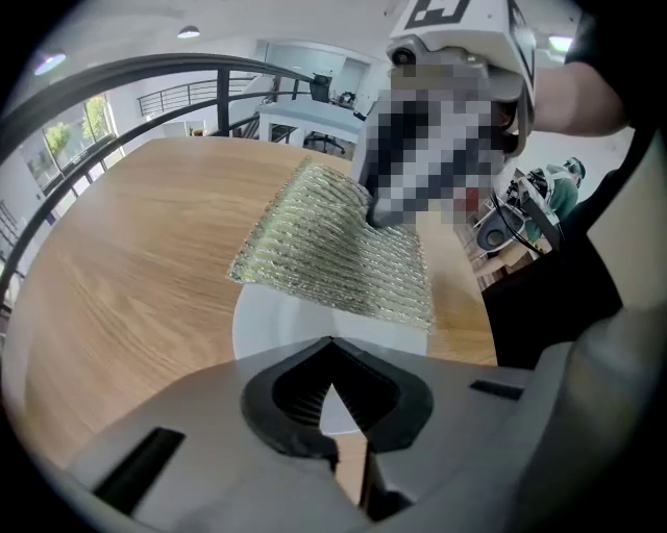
**Not the pixel distance, the real one: how far is the surface at 465,341 from the surface at 416,245?
[1] 0.14 m
[2] 0.29 m**
[1]

**Not the pixel distance, the real one: how far is the surface at 216,207 from the surface at 282,284?
[1] 0.27 m
[2] 0.09 m
[3] 0.16 m
[4] 0.48 m**
[3]

**Not the pixel distance, the real one: how far is the surface at 293,283 from the surface at 385,124?
[1] 0.06 m
[2] 0.03 m
[3] 0.13 m**
[3]

